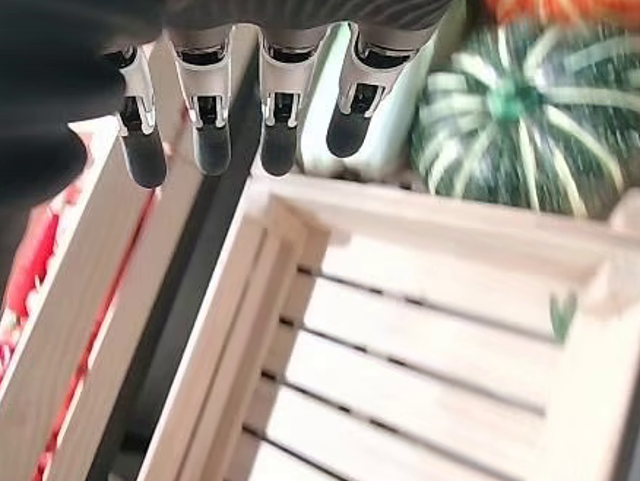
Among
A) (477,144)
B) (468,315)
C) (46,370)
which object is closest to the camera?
(46,370)

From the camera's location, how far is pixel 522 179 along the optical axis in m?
0.453

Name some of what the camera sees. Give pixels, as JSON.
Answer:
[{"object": "empty wooden crate", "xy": [412, 383]}]

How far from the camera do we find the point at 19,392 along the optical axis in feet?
1.247

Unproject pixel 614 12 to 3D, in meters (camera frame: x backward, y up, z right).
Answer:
(-0.497, 0.211, 0.270)

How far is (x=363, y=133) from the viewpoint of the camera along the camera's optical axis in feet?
0.673

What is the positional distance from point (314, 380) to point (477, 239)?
0.815ft

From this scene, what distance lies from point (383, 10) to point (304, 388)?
20.59 inches

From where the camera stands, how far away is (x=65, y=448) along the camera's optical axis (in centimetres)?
42.5

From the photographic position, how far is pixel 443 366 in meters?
0.526

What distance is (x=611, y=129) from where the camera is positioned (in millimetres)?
437

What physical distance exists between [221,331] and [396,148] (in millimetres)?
279

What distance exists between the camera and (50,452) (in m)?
0.415

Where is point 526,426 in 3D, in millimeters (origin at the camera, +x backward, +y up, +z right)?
(-482, -184, 201)

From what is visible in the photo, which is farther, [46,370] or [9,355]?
[9,355]

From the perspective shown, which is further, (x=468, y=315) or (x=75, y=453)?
(x=468, y=315)

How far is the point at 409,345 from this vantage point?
1.784 ft

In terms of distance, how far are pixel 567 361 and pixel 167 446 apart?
41.3 centimetres
